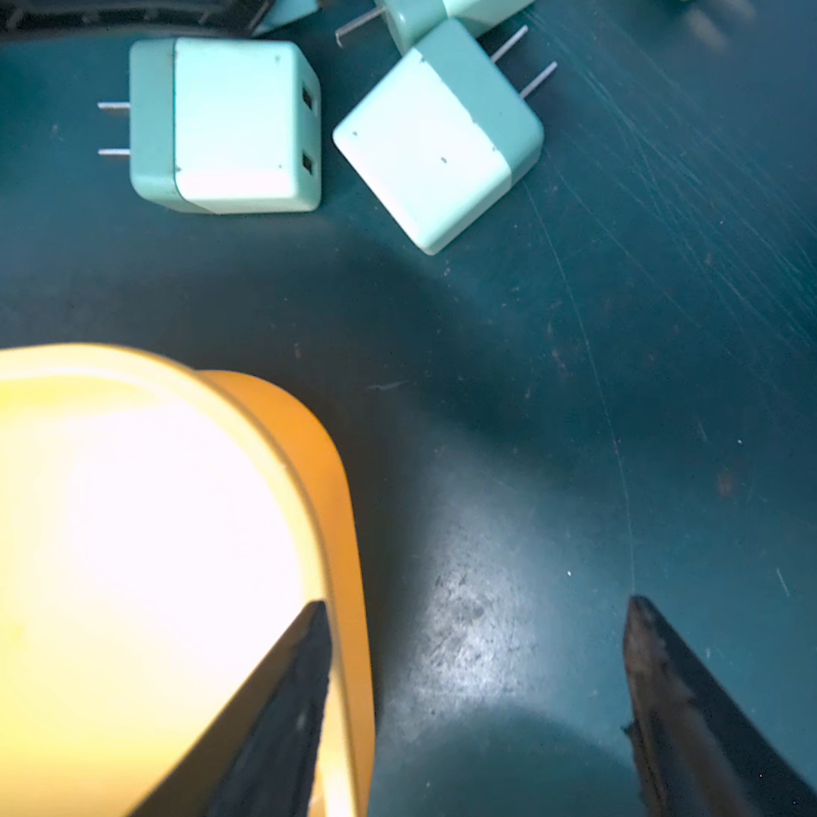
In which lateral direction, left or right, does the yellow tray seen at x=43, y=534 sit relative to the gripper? left
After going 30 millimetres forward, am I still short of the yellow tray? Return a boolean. True
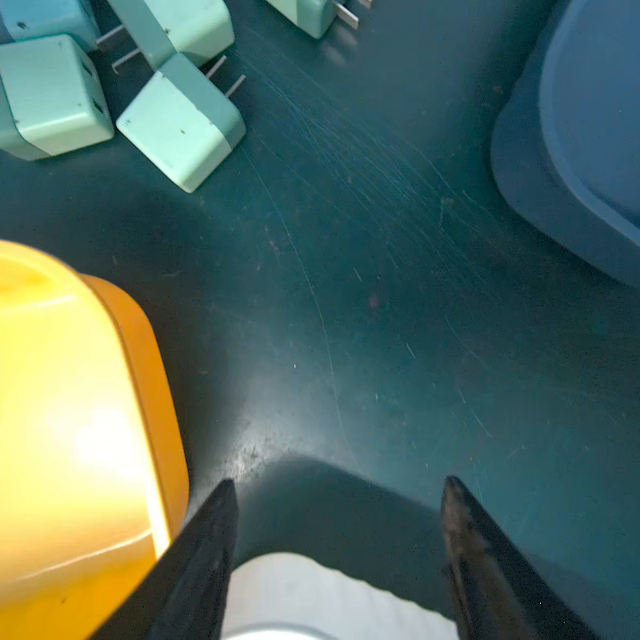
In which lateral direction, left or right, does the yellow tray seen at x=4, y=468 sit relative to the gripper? left
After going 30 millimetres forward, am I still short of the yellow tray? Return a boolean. True
